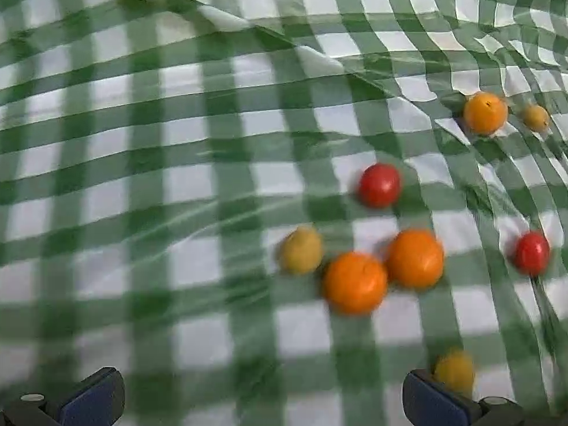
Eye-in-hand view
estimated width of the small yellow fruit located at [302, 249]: 2.6 cm
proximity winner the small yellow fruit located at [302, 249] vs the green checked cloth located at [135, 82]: The small yellow fruit
